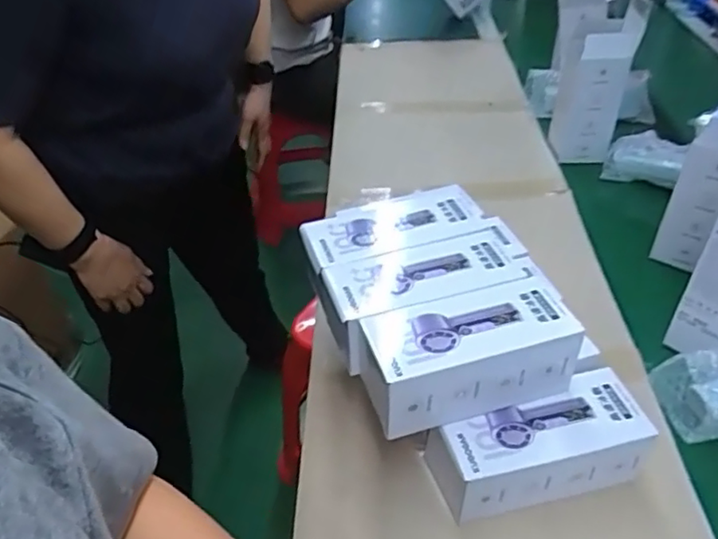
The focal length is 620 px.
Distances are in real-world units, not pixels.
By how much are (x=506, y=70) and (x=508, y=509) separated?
2.983 feet

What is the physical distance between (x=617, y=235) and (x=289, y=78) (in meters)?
1.121

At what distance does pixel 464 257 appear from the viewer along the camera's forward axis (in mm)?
557

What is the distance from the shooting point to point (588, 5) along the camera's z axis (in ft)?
3.575

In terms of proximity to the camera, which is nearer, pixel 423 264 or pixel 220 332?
pixel 423 264

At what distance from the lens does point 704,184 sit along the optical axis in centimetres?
70.6

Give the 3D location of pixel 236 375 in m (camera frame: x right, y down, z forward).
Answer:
(-0.330, 0.284, 1.640)

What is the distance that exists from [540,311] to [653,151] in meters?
0.550

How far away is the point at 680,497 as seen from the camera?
20.40 inches

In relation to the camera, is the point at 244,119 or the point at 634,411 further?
the point at 244,119

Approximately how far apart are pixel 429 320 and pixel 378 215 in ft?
0.484

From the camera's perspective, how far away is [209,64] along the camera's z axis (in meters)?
0.780

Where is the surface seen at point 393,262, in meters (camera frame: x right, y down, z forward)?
(0.031, -0.006, 0.553)

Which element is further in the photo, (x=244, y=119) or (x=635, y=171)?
(x=244, y=119)

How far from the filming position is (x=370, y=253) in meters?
0.568

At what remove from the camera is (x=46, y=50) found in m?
0.669

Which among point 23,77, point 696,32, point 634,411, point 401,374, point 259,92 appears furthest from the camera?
point 696,32

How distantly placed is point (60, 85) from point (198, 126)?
0.200m

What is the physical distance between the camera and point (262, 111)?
1096 millimetres

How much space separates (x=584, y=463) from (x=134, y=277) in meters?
0.667

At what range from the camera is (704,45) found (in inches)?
57.75

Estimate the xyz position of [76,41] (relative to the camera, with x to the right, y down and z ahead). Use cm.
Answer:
(-30.7, -24.9, 65.9)

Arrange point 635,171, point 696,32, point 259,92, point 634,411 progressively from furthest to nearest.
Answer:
point 696,32 → point 259,92 → point 635,171 → point 634,411
